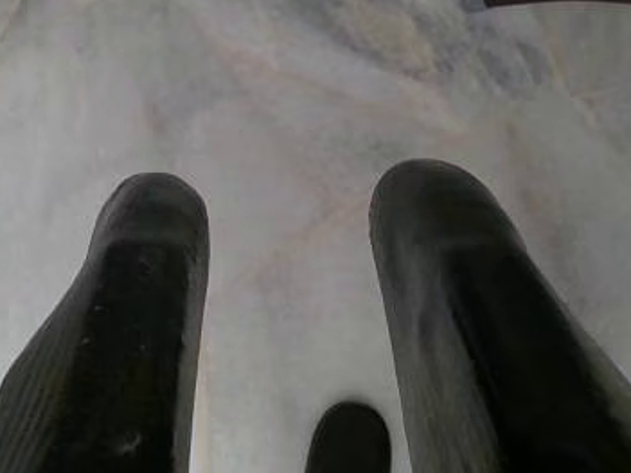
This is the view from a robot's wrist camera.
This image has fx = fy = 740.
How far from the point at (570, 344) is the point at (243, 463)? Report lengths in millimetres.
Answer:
Best guess: 621 millimetres.
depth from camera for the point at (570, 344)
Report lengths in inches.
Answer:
Roughly 2.8 inches from the viewpoint.
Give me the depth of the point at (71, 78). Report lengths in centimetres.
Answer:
Looks like 68.4 centimetres.
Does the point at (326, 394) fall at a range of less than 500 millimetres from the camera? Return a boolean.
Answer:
false
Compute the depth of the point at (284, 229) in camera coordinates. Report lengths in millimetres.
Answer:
Close to 674 millimetres.
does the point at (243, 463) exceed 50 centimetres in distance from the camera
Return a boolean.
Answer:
true
